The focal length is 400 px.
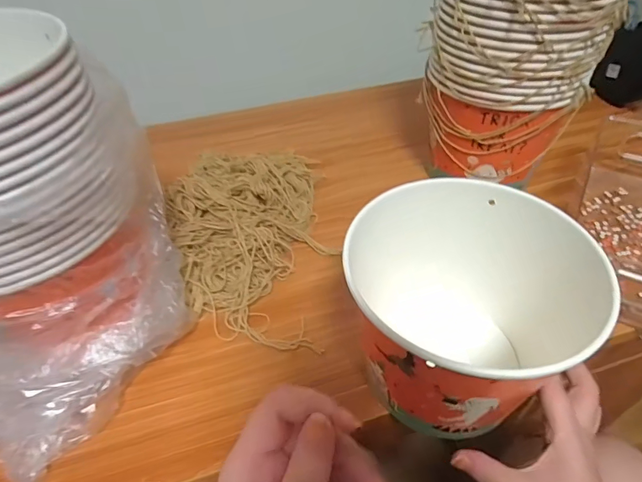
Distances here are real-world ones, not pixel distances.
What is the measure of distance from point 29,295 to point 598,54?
514 millimetres

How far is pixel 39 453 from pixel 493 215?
385mm

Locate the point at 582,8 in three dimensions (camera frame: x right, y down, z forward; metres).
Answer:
(0.214, -0.190, 0.330)

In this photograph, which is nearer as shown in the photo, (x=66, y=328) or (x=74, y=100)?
(x=74, y=100)

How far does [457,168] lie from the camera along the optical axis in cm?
48.2

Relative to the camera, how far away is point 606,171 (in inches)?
20.93

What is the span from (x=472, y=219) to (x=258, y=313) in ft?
0.699

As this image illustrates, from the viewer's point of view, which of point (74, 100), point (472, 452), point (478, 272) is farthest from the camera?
point (478, 272)

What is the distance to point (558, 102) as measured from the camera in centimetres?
39.0

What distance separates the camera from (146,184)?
343mm

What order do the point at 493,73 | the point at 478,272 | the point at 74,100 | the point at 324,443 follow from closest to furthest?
the point at 324,443, the point at 74,100, the point at 478,272, the point at 493,73

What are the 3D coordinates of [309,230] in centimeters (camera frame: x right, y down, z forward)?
(-1.4, -1.2, 48.0)

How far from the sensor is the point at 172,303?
0.352 metres

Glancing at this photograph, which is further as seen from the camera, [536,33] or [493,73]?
[493,73]

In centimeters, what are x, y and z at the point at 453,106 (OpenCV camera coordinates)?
(14.1, -14.4, 43.1)

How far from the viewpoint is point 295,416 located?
0.199 m

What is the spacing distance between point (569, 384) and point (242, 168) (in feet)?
1.253

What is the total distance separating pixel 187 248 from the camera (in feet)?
1.385

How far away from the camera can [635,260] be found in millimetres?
417

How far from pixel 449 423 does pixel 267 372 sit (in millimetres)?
156

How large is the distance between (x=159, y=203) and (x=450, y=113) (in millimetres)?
312

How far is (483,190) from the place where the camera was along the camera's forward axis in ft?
1.033

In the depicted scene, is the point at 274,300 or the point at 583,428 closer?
the point at 583,428
